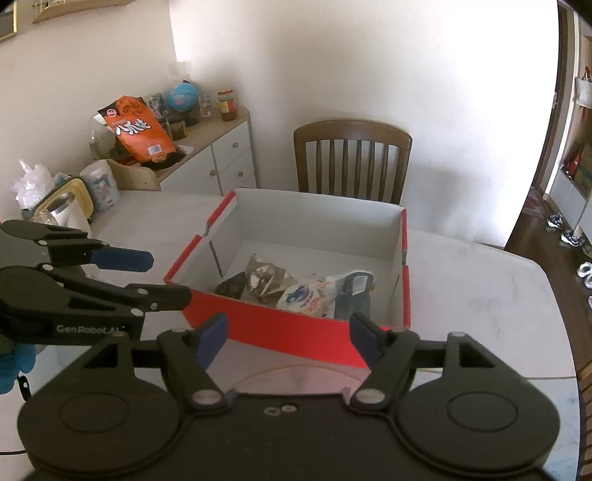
depth from camera for the spot at (464,257)
In cm, please.
Its depth is about 44.9 cm.

What is the depth value of the spot at (305,405) in cm?
Depth: 5.3 cm.

how far away is the spot at (210,183) from the camera in this shot
In cm, please.
Looks like 95.9 cm.

What's the distance to the spot at (507,232) from the camera position in cm?
About 105.8 cm from the camera.

Based on this photo, what's the distance between the spot at (210,183) and the spot at (464,257) in cm?
approx 84.1 cm

So how far is the spot at (460,200) from the spot at (305,405) in cm?
Just about 126.4 cm.

Work out how far the spot at (514,210) is from the camera's viewpoint. In cm, please.
It's roughly 97.9 cm from the lens.

Please report the distance between the lens and the spot at (460,200). In cm, please.
Looks like 106.4 cm.

